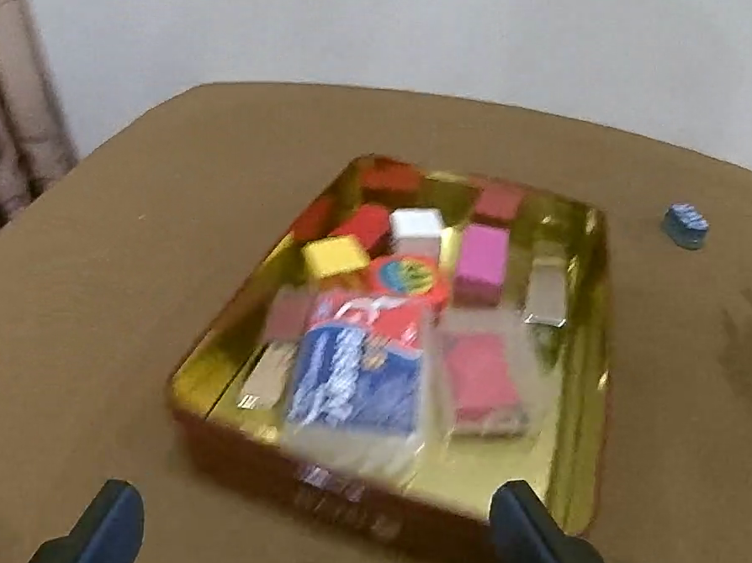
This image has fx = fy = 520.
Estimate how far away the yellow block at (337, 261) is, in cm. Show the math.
Real size ≈ 3.5 cm
Endpoints: (304, 261), (369, 261)
Apparent size = 369 - 304 = 65 px
Depth = focal length × real size / apparent size = 520 × 3.5 / 65 = 28.0 cm
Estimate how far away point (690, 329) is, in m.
0.29
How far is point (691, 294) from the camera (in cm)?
30.9
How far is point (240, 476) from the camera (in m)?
0.20
